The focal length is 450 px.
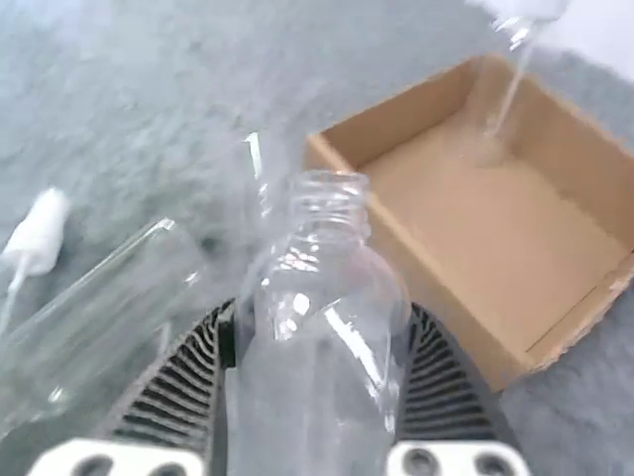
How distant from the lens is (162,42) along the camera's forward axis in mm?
393

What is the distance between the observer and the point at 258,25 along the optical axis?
1.404ft

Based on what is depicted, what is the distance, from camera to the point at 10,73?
33.4 centimetres

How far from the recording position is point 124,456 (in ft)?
0.24

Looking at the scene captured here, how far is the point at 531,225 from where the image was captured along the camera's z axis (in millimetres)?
302

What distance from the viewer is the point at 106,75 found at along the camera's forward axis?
0.35 meters

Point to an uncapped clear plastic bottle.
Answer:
(315, 258)

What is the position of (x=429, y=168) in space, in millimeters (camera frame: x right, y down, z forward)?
(74, -51, 322)

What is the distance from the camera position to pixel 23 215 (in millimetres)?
259

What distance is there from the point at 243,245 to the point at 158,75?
18.9cm

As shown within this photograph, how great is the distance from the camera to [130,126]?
12.24 inches

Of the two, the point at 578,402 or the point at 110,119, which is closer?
the point at 578,402

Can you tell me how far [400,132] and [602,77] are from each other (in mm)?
264

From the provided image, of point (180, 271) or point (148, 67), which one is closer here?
point (180, 271)

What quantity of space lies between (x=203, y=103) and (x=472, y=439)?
0.33 meters

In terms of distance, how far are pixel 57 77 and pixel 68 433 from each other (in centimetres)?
26.7

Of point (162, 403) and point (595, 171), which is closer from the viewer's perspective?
point (162, 403)

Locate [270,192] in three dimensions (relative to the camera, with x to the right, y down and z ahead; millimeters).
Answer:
(-36, -30, 290)
